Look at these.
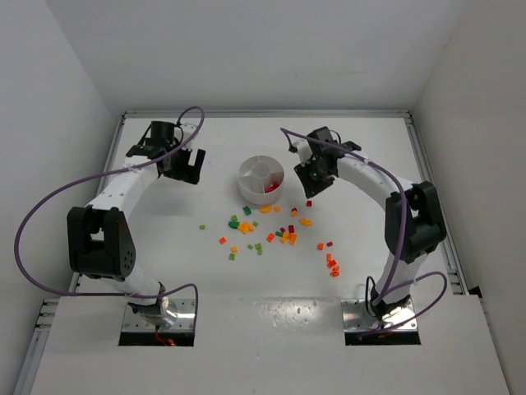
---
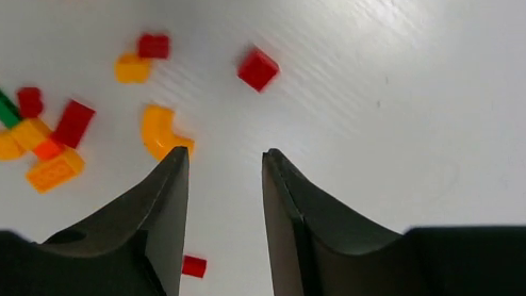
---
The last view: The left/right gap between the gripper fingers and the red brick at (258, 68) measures 0.7 in right.
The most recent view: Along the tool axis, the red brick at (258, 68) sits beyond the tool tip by 2.8 in.
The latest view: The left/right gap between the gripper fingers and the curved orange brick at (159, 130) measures 1.5 in left.
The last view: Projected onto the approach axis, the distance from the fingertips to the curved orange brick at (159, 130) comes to 2.3 in.
